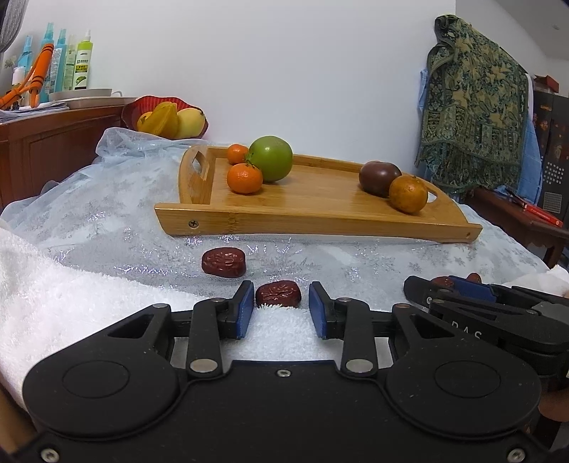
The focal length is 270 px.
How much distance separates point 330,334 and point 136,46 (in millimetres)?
879

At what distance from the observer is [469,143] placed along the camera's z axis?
0.736m

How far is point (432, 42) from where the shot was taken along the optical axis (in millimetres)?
680

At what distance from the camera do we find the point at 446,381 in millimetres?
47

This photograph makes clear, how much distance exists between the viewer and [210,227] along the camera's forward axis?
0.208 meters

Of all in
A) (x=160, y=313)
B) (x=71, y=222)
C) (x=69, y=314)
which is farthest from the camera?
(x=71, y=222)

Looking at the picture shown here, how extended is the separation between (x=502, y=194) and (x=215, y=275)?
39.90 inches

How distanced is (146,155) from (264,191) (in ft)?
0.852

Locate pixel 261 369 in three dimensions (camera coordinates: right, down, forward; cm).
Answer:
(-0.6, 3.7, 6.1)

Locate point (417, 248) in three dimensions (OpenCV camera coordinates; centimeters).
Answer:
(14.5, 2.7, 26.1)

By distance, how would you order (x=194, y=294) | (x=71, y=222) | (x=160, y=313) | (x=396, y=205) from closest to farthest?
(x=160, y=313), (x=194, y=294), (x=71, y=222), (x=396, y=205)

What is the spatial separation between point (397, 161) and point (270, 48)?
56.9 centimetres

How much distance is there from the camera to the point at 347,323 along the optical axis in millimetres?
85

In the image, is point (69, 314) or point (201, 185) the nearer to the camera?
point (69, 314)

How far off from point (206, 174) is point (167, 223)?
12.7 centimetres

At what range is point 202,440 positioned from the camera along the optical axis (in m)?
0.036

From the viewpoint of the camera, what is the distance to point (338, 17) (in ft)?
2.058

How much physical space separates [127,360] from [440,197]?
0.414m

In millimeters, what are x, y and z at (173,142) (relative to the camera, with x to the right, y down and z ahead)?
(-211, -157, 462)

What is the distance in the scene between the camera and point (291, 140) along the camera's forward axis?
0.787m

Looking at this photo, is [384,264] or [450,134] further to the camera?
[450,134]

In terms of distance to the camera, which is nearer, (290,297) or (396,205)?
(290,297)

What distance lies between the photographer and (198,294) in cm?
15.8
